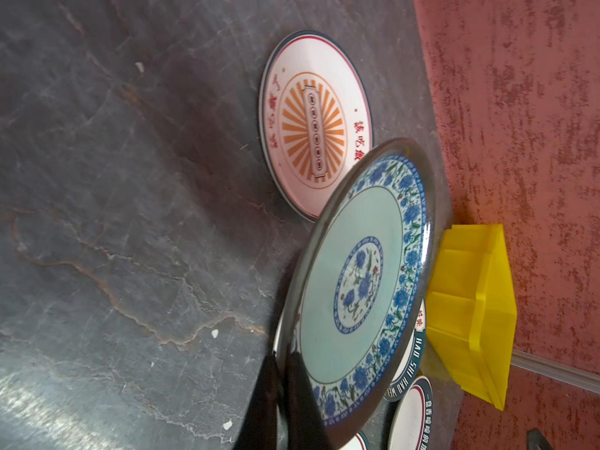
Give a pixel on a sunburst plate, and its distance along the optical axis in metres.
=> (x=314, y=125), 0.273 metres
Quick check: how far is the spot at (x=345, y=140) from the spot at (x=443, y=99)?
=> ~0.360 metres
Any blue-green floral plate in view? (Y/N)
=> Y
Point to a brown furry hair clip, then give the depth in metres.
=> The camera can't see the brown furry hair clip from here.
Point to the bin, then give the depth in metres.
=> (x=470, y=304), 0.465 metres
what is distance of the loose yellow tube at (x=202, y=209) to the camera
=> I can't answer that: there isn't a loose yellow tube in the photo.
